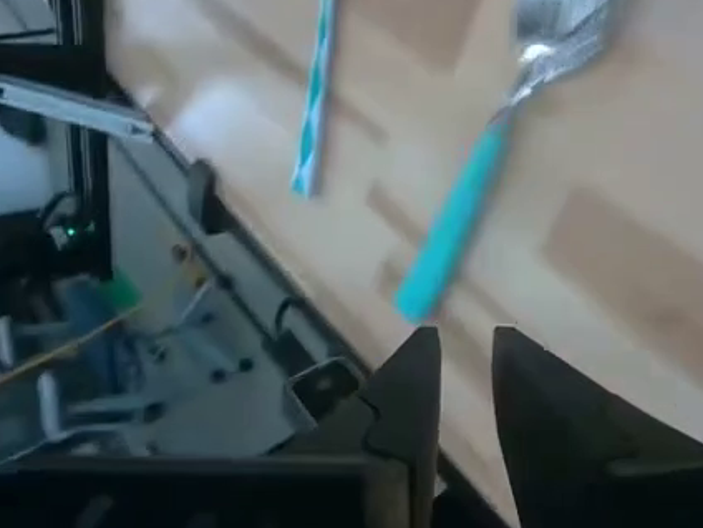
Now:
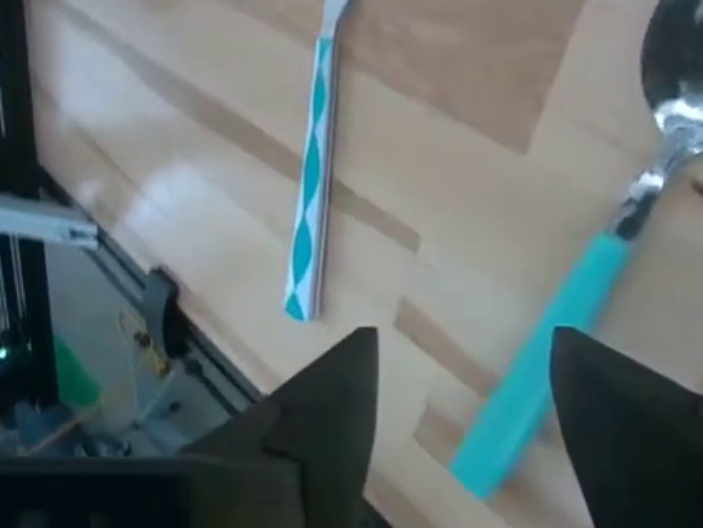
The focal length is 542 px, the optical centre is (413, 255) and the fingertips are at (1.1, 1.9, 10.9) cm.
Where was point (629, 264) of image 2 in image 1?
[504, 155]
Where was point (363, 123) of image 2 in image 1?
[353, 48]
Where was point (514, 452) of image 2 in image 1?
[436, 290]
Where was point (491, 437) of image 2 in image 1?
[421, 280]
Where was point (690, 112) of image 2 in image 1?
[540, 54]
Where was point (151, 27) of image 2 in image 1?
out of view
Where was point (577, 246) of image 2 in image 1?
[475, 142]
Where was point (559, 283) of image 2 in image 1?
[465, 168]
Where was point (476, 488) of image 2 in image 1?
[411, 318]
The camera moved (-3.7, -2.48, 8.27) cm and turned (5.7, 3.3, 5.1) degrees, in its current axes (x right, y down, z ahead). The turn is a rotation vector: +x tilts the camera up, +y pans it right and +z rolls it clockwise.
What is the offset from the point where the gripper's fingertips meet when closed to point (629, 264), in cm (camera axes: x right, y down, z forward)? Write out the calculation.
In image 1: (504, 155)
Lens distortion: small
With the camera's turn undone = (504, 155) rotated by (-5.7, -3.3, -5.1) degrees = (465, 204)
Shift in x = 465 - 629 = -164 px
Pixels from centre = 465 - 413 = 52 px
Depth = (focal length * move right - pixels from centre * move ahead) / shift = (542 * (-3.7) - 52 * 8.27) / (-164) = (-2005.4 - 430.04) / (-164) = -2435.44 / (-164) = 14.9 cm
Right of the camera = (x - centre x) * depth / focal length = (629 - 413) * 14.9 / 542 = 5.9 cm
Down from the camera = (y - centre y) * depth / focal length = (264 - 255) * 14.9 / 542 = 0.2 cm
Offset = (right, down, depth) - fingertips = (5.9, 0.2, 14.9) - (1.1, 1.9, 10.9) = (4.8, -1.7, 4.0) cm
Between the fingers? no
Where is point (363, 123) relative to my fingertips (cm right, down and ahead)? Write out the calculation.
In image 1: (353, 48)
Lens distortion: small
With the camera's turn undone = (353, 48) rotated by (-5.7, -3.3, -5.1) degrees = (308, 113)
Shift in x = 308 - 363 = -55 px
Pixels from centre = 308 - 413 = -105 px
Depth = (focal length * move right - pixels from centre * move ahead) / shift = (542 * (-3.7) - (-105) * 8.27) / (-55) = (-2005.4 - (-868.35)) / (-55) = -1137.05 / (-55) = 20.7 cm
Right of the camera = (x - centre x) * depth / focal length = (363 - 413) * 20.7 / 542 = -1.9 cm
Down from the camera = (y - centre y) * depth / focal length = (123 - 255) * 20.7 / 542 = -5.0 cm
Offset = (right, down, depth) - fingertips = (-1.9, -5.0, 20.7) - (1.1, 1.9, 10.9) = (-3.0, -6.9, 9.8) cm
Between the fingers? no
